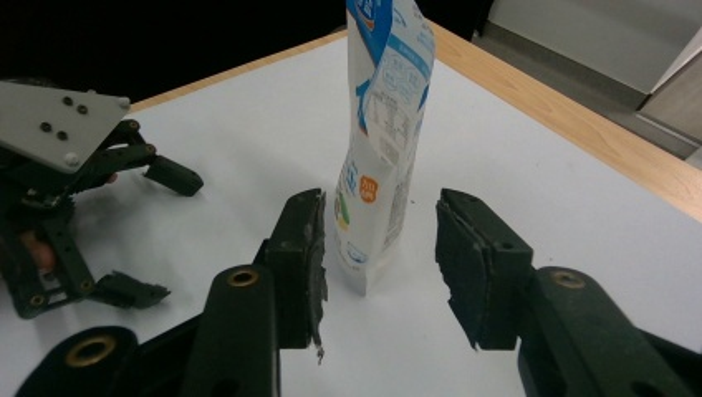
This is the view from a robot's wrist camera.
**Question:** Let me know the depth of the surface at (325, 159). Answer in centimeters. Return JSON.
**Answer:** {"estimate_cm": 33.4}

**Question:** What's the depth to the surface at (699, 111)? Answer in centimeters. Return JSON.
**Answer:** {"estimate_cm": 140.4}

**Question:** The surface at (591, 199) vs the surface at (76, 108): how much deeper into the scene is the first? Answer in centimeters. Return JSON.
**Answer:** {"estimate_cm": 12.0}

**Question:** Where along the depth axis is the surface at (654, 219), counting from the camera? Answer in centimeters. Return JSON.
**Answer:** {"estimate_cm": 29.7}

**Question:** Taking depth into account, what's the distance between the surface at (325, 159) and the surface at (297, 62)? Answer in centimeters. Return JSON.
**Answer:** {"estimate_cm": 17.1}

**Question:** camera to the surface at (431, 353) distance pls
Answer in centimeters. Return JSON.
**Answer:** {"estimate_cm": 22.9}

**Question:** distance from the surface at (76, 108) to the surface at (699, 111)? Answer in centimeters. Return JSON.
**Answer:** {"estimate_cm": 196.1}

